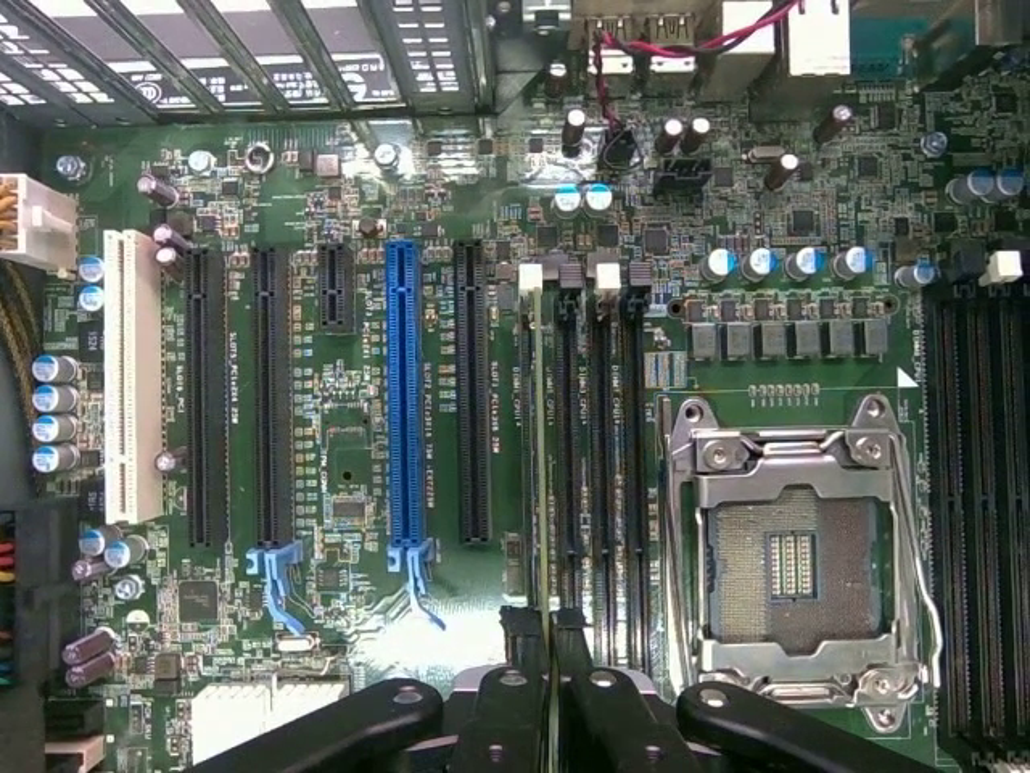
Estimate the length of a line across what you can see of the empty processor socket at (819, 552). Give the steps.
Real size ≈ 6.9 cm
Endpoints: (693, 554), (918, 552)
Size in pixels = √((918 - 693)² + (554 - 552)²) = 225 px
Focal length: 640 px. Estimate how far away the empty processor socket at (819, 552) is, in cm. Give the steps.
Distance from the camera = focal length × real size / size in pixels = 640 × 6.9 / 225 = 19.6 cm
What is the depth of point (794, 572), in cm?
19.0
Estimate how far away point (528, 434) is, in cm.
19.5
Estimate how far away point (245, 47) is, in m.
0.162
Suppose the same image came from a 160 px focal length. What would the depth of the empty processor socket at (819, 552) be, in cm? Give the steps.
Distance from the camera = focal length × real size / size in pixels = 160 × 6.9 / 225 = 4.9 cm
